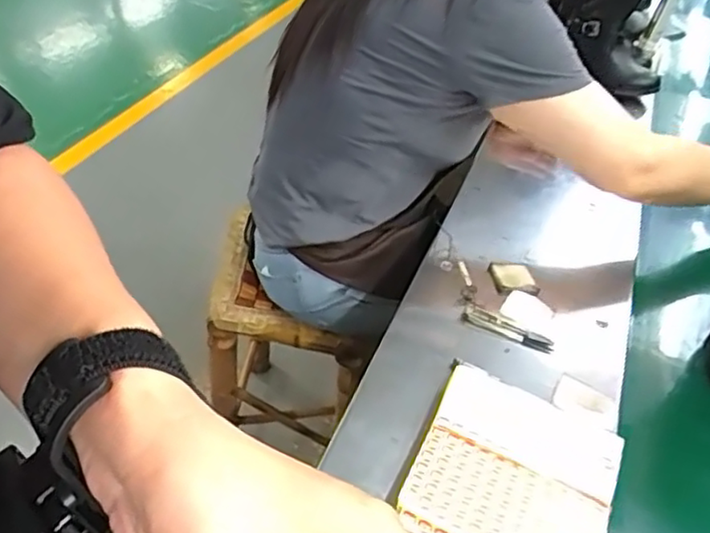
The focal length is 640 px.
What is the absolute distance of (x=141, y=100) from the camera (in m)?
2.517

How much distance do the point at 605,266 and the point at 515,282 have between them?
0.251m

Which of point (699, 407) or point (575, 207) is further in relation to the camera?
point (575, 207)

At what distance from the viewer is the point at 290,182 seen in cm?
88.3

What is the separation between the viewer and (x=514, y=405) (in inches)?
25.59

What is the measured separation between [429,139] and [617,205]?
0.295 metres

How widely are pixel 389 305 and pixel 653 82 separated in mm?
710

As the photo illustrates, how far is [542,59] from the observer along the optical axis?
76.0cm

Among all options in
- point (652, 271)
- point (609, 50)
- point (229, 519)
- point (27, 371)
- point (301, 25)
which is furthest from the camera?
point (609, 50)

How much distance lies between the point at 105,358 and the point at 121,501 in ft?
0.149

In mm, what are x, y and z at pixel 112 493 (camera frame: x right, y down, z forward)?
(-78, 72, 197)

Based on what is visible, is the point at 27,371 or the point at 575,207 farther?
the point at 575,207

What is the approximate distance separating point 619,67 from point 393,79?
66.4cm

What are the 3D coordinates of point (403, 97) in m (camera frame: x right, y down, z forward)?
(0.056, -0.211, 0.809)

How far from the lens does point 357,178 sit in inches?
34.40

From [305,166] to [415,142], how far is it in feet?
0.491

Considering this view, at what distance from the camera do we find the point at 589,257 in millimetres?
1023

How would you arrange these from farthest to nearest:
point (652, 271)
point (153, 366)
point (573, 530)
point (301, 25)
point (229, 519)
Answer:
1. point (652, 271)
2. point (301, 25)
3. point (573, 530)
4. point (153, 366)
5. point (229, 519)

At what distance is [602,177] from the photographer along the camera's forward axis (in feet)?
2.770

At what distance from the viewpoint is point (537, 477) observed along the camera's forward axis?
1.924 feet

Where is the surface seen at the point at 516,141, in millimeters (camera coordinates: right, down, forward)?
(257, -206, 1090)

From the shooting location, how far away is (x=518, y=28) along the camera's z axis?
75.8cm

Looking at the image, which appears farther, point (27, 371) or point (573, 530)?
point (573, 530)
